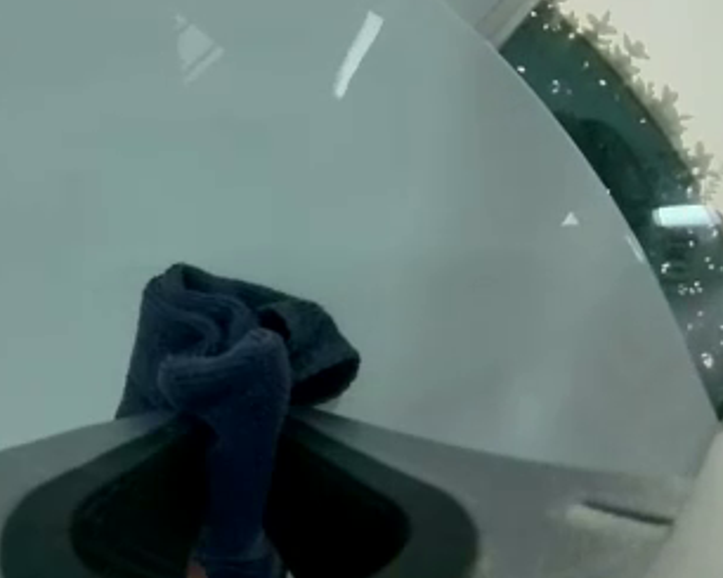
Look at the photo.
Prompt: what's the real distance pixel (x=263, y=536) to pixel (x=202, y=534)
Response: about 1.9 centimetres

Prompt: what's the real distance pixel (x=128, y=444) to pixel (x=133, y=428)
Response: about 0.8 centimetres

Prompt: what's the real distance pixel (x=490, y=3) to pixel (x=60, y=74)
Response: about 21.7 centimetres

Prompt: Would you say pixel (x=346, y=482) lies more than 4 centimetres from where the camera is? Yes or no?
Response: yes

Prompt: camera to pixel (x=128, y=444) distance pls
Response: about 6.5 centimetres

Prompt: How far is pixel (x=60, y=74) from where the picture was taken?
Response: about 9.7 centimetres

